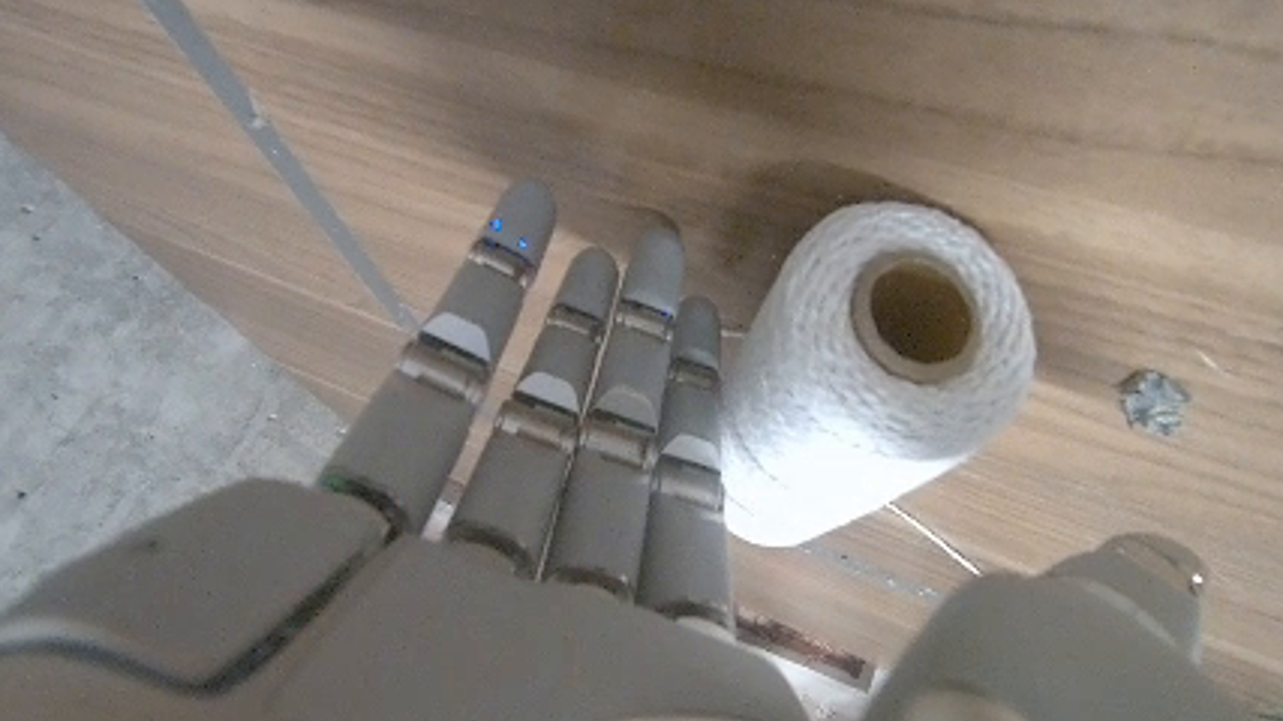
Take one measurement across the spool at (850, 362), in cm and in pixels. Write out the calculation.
Actual span: about 4.6 cm
Edges: (790, 254), (918, 485)
Span in the image = sqrt((918 - 790)^2 + (485 - 254)^2) = 264 px
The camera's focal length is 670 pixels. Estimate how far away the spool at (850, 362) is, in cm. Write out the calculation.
Distance = focal length * actual span / span in the image = 670 * 4.6 / 264 = 11.7 cm
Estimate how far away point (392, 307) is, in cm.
31.2
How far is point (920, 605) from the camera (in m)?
0.37
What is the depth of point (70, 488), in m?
0.43
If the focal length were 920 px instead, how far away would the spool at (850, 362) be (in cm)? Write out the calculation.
Distance = focal length * actual span / span in the image = 920 * 4.6 / 264 = 16.0 cm
